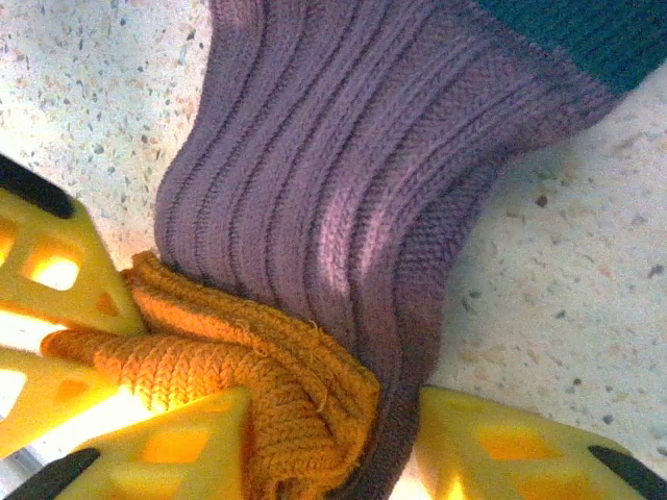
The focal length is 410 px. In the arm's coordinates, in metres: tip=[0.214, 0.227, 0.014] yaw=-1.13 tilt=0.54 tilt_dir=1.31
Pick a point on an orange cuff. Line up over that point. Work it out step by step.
Orange cuff: pixel (292, 385)
Going straight down, the gripper lands at: (341, 405)
Offset right in the picture ≈ -0.006 m
Offset up in the picture ≈ 0.009 m
Picture right, in the arm's axes = (cos(yaw), sin(yaw)) = (cos(-1.13), sin(-1.13)) = (0.427, -0.904)
Picture up, in the arm's axes = (-sin(yaw), cos(yaw)) = (0.904, 0.427)
Move = offset right · picture right + offset up · picture up = -0.006 · (0.427, -0.904) + 0.009 · (0.904, 0.427) = (0.006, 0.009) m
Target = tip + move = (0.214, 0.227) + (0.006, 0.009) = (0.220, 0.236) m
Distance to move = √(0.006² + 0.009²) = 0.011 m
Lined up already (within 0.02 m)? 0.011 < 0.02, so yes
